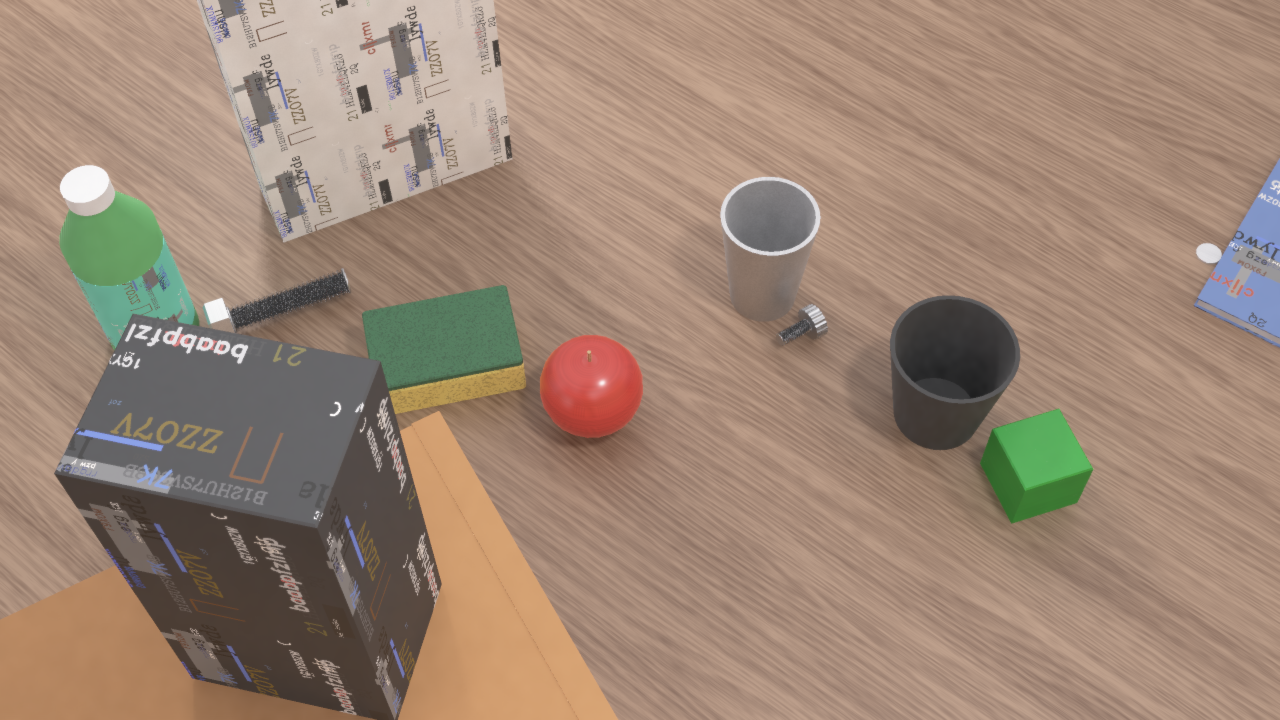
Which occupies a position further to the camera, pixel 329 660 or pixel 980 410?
pixel 980 410

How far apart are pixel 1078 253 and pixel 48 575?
74.7cm

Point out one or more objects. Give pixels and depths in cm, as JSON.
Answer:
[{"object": "bolt", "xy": [806, 325], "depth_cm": 108.6}, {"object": "bottle", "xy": [119, 255], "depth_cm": 99.5}]

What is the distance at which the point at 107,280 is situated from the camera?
3.296 feet

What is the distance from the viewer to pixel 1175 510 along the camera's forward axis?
102.3 cm

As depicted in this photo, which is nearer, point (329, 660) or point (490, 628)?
point (329, 660)

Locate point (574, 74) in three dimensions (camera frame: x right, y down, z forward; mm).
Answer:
(-52, -227, 1239)

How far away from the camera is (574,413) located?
3.326ft

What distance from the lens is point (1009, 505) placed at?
1.012 meters

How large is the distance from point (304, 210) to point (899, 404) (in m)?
0.450

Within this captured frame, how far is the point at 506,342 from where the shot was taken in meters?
1.056

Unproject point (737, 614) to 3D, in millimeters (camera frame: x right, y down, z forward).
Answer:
(62, 161, 986)

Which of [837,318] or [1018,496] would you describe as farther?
[837,318]

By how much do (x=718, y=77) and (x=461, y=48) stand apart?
246mm

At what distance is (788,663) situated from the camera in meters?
0.968

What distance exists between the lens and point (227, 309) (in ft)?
3.568

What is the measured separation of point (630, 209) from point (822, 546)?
30.6 centimetres

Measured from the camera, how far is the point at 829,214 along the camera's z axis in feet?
3.805
